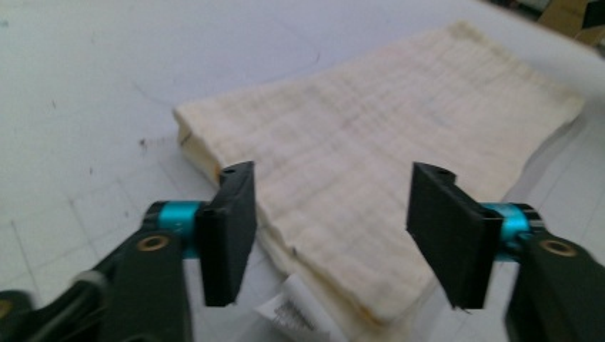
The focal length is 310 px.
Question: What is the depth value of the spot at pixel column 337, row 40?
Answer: ~28.0 centimeters

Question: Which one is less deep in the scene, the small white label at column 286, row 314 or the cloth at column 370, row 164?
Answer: The small white label

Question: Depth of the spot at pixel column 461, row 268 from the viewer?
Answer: ~7.3 centimeters

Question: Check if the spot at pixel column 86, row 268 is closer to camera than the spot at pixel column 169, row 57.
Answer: Yes

